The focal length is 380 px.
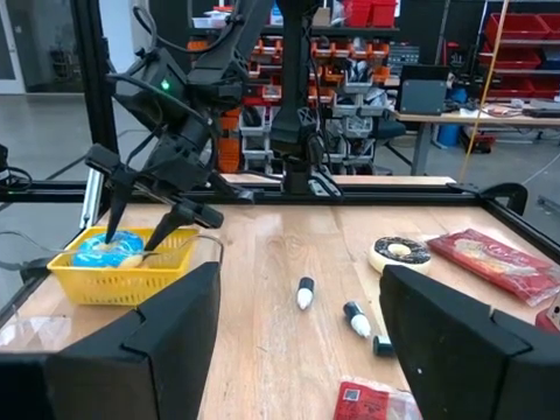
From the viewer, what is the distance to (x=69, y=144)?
360.3 centimetres

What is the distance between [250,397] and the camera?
0.331 meters

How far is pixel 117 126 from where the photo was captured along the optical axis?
670 mm

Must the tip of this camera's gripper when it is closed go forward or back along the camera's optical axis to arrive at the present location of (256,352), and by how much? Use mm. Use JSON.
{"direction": "forward", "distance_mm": 270}

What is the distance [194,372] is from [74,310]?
16.48 inches

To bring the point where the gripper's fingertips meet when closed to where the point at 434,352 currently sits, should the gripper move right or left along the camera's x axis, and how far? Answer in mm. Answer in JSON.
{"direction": "right", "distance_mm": 27}

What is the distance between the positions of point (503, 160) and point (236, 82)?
4.020 m

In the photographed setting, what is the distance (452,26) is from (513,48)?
767 mm

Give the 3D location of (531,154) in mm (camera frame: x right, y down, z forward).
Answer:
(2602, -575, 4003)

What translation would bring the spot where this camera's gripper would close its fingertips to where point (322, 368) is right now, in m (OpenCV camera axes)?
(0.036, 0.134, 0.256)

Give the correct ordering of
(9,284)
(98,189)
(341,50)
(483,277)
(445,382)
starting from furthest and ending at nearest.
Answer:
1. (341,50)
2. (98,189)
3. (483,277)
4. (9,284)
5. (445,382)

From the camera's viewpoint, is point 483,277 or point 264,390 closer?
point 264,390

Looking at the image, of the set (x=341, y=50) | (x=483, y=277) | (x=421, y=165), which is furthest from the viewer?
(x=421, y=165)

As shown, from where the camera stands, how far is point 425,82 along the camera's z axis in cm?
214.3

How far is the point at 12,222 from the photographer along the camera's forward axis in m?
2.341

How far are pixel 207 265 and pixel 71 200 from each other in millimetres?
716

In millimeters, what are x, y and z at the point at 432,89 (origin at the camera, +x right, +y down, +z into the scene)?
(853, -680, 2153)

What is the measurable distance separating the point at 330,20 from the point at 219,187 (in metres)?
1.781

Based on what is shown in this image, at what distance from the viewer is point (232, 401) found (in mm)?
325

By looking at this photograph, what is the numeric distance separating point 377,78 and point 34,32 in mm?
4692

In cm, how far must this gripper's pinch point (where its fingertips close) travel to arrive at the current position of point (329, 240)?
50.2

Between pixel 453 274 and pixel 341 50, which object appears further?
pixel 341 50

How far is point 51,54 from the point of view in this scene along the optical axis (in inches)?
187.62

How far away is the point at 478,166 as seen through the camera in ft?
11.766

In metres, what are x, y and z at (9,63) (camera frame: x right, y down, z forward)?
(-3.530, -1.914, 4.703)

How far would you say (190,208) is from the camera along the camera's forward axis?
468 millimetres

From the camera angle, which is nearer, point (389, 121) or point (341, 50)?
point (341, 50)
